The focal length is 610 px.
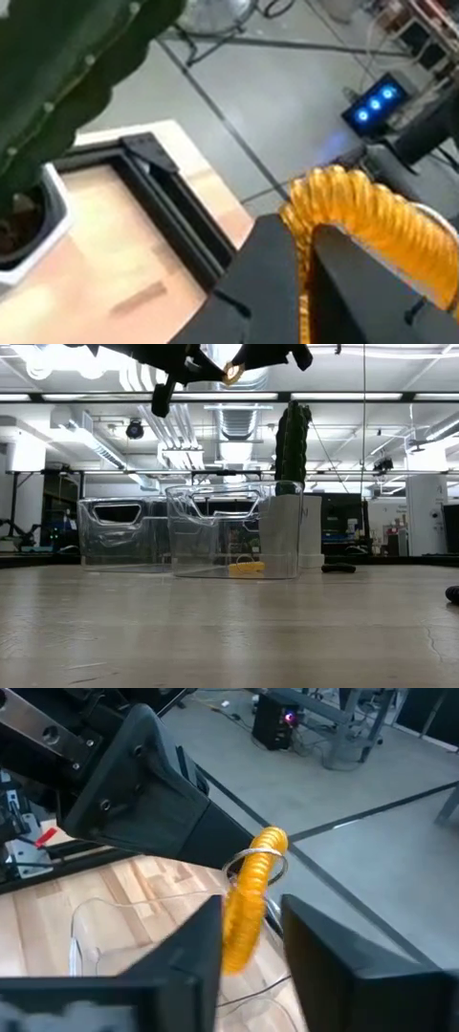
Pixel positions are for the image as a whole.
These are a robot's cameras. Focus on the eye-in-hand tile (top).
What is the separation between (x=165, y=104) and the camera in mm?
2772

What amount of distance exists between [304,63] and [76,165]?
4168 millimetres

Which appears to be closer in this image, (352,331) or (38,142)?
(352,331)

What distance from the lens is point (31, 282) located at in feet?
1.650

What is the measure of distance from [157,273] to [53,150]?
31.9 centimetres

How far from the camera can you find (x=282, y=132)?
3443 millimetres

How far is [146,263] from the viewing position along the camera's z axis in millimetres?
614

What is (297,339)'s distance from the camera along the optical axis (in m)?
0.067

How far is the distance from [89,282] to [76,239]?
1.81 inches

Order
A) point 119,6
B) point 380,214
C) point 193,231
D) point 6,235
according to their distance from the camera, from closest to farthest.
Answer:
point 380,214 → point 119,6 → point 6,235 → point 193,231

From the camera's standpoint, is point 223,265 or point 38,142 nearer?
point 38,142

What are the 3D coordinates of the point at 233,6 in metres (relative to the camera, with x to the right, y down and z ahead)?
(0.021, -0.889, 3.253)

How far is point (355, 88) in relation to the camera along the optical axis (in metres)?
5.079

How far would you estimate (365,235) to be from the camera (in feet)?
0.369

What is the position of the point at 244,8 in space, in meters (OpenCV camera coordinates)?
(0.082, -0.885, 3.272)

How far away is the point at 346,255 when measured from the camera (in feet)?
0.295

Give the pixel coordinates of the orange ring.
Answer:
(301, 216)

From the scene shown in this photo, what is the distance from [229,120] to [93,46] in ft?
9.279
